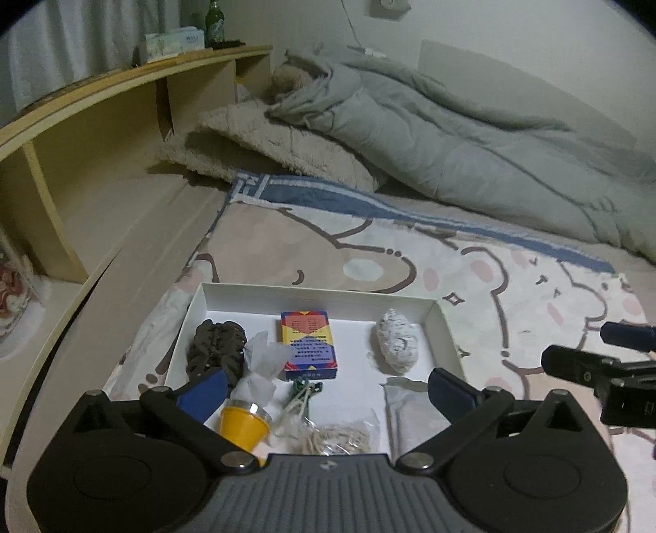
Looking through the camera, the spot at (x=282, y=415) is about 29 cm away.
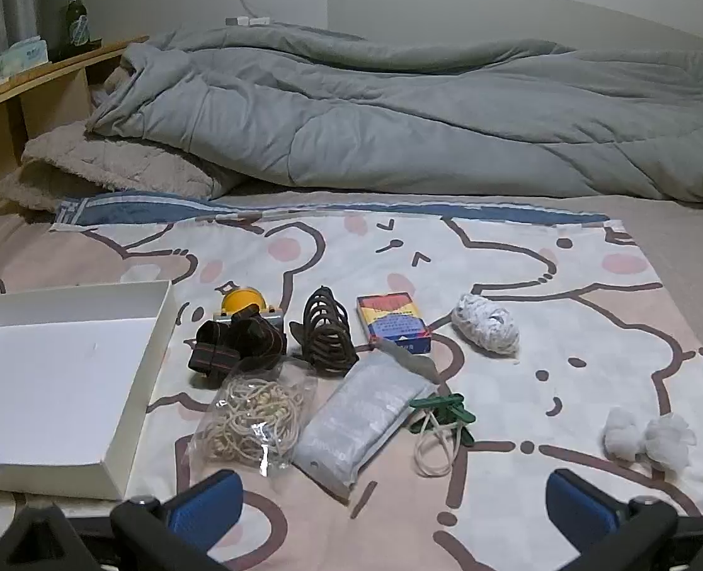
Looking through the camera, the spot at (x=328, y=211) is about 66 cm away.
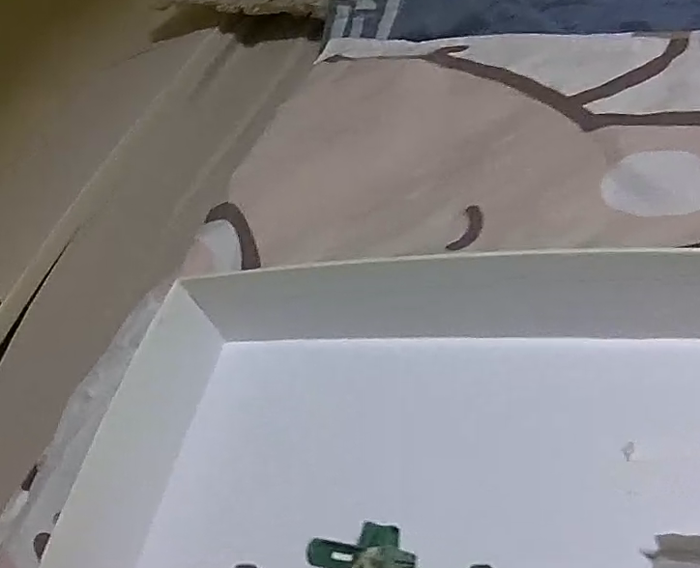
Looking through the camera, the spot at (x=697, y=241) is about 32 cm away.
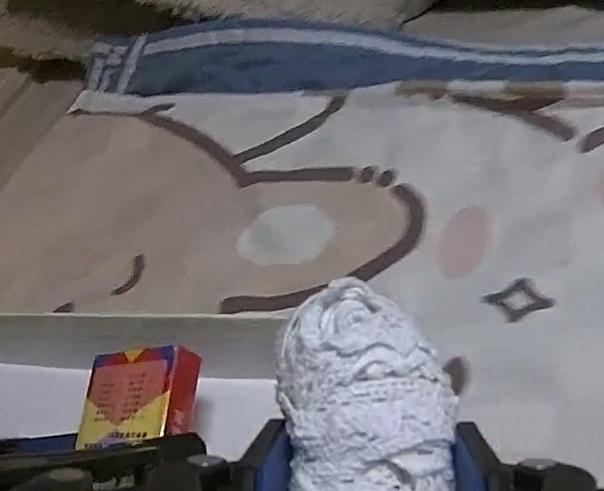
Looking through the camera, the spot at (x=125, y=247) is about 44 cm away.
